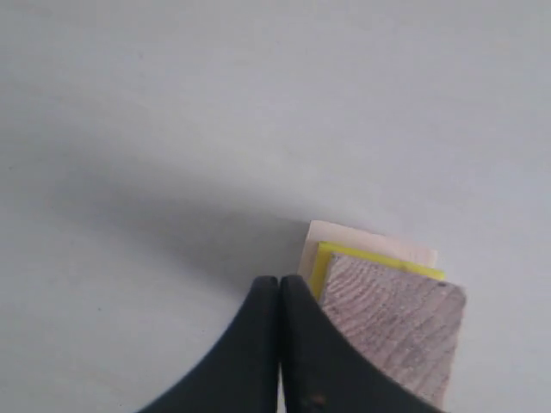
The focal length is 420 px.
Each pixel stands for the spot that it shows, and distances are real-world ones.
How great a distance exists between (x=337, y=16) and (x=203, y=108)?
0.462ft

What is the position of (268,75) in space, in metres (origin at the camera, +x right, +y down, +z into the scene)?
(-0.005, -0.101, 0.373)

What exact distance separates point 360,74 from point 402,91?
3.8cm

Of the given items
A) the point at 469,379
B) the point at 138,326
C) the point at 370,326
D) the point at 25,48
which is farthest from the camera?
the point at 25,48

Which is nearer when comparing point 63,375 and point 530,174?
point 530,174

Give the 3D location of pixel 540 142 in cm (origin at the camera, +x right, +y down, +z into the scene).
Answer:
(21.1, -3.8, 33.9)

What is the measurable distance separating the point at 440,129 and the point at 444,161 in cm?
2.7

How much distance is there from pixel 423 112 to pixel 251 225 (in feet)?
0.562

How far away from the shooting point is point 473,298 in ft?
1.096

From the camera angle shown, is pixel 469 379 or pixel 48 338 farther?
pixel 48 338

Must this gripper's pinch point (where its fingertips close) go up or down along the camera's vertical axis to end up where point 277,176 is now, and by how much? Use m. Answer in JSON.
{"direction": "up", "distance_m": 0.045}

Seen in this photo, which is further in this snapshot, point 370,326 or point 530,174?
point 530,174

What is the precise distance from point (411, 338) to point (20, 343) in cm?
36.0

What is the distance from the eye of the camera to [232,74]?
377mm

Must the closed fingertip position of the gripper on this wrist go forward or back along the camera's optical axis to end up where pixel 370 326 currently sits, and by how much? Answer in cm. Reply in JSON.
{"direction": "forward", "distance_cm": 3.7}

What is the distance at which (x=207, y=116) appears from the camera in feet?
1.236

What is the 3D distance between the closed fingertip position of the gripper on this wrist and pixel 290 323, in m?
0.029

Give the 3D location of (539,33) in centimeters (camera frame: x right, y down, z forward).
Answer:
(21.5, -12.7, 34.7)

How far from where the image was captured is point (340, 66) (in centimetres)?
36.5

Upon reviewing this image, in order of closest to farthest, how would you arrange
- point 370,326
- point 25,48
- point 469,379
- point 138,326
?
point 370,326 → point 469,379 → point 138,326 → point 25,48

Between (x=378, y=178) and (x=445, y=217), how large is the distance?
0.061 meters

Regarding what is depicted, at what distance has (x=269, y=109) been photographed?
0.370m

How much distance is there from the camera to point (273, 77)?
372 millimetres

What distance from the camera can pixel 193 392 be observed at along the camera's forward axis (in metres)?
0.066

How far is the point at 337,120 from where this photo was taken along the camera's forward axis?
0.362 meters

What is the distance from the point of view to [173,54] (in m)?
0.386

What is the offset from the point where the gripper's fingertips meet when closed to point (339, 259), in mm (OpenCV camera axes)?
(24, -7, 42)
